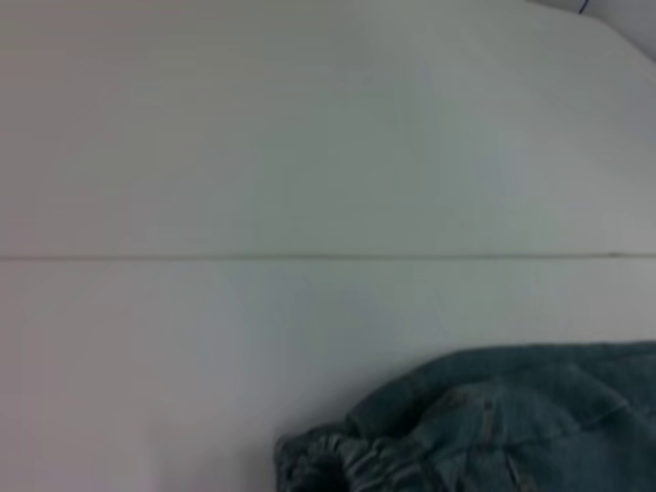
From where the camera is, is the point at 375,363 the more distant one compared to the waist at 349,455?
Yes
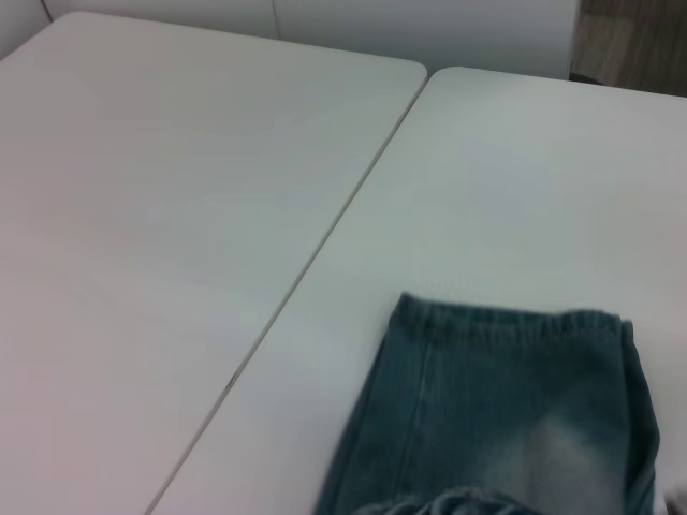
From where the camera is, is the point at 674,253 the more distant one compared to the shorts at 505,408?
Yes
